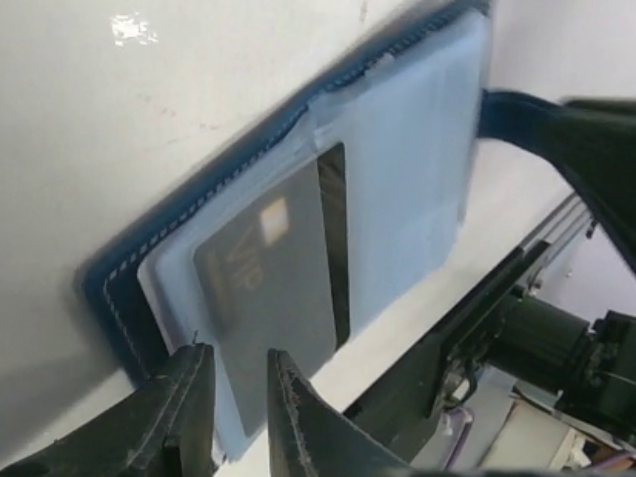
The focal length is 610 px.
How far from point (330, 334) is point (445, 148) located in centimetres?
7.5

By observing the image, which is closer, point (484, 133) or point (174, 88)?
point (174, 88)

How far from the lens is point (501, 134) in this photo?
24.2 centimetres

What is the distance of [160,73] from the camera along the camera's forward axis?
0.397 ft

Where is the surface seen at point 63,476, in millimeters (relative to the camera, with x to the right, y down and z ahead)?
(-30, 28, 66)

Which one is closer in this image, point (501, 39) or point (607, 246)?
point (501, 39)

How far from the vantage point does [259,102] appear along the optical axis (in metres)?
0.150

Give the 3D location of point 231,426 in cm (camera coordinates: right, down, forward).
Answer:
(-2.7, 5.8, 18.1)

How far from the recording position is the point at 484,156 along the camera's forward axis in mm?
312

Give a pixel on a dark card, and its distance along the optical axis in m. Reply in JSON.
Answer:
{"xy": [274, 285], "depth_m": 0.169}

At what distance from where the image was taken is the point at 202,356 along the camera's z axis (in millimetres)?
133

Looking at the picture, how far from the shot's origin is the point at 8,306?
0.359ft

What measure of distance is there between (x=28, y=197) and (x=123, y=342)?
0.045 m

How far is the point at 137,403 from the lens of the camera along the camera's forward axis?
9.8 cm

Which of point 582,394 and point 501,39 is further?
point 582,394

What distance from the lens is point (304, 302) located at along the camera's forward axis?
184mm

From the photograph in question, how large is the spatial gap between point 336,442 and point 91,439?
3.5cm

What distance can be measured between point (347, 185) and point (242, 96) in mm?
45
